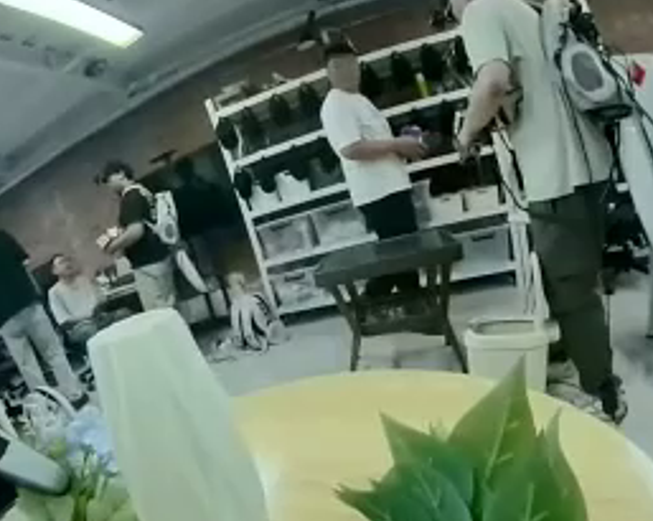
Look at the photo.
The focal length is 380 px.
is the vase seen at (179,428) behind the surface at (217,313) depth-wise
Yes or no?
no
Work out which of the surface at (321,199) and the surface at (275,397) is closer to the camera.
the surface at (275,397)
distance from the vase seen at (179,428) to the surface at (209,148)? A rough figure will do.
3.6 m
